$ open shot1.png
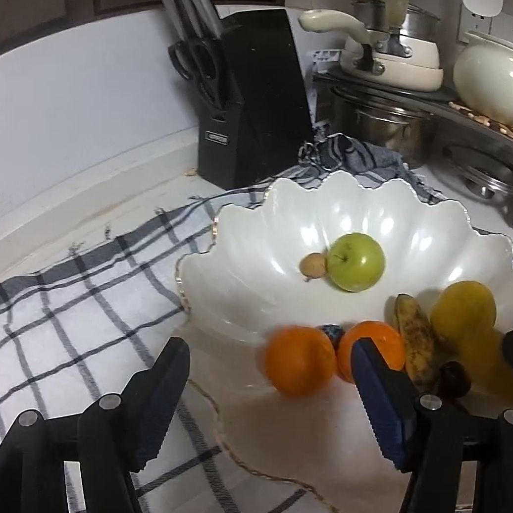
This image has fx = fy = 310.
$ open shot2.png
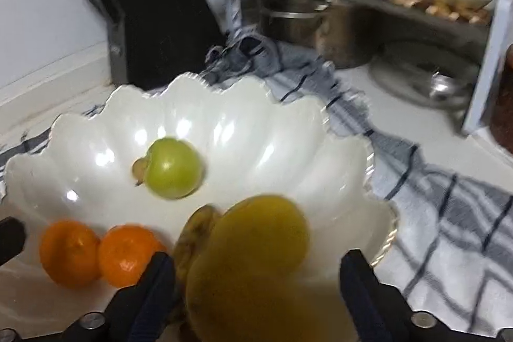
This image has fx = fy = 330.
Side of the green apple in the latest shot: left.
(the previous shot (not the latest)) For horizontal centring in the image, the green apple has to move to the left.
